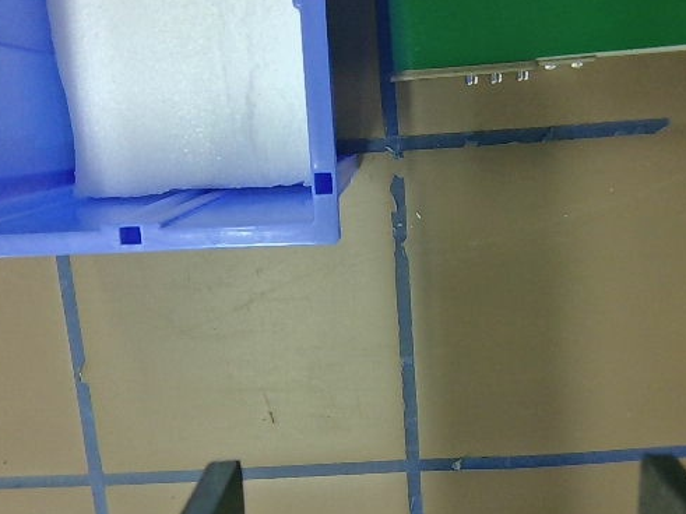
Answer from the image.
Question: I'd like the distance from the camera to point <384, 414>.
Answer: ~0.480 m.

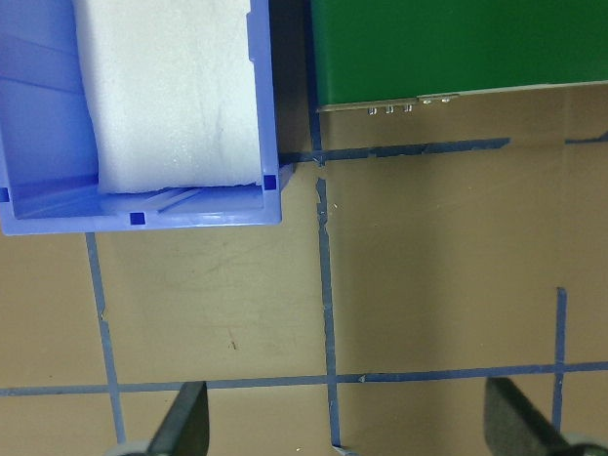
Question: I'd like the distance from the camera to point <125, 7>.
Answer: ~0.392 m.

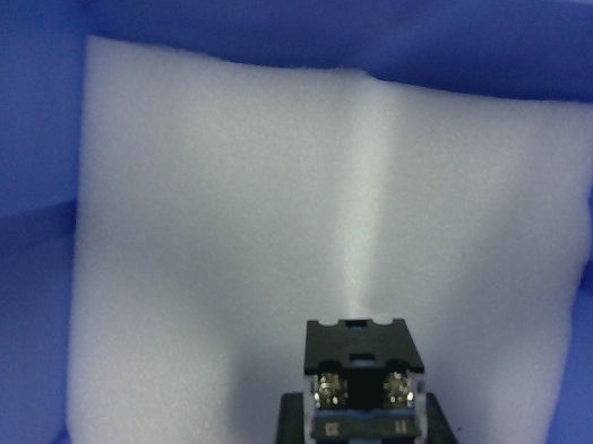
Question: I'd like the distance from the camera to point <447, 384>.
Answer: ~0.183 m.

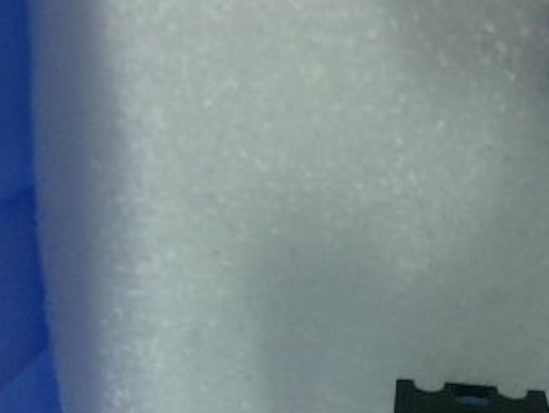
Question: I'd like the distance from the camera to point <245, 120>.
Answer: ~0.156 m.

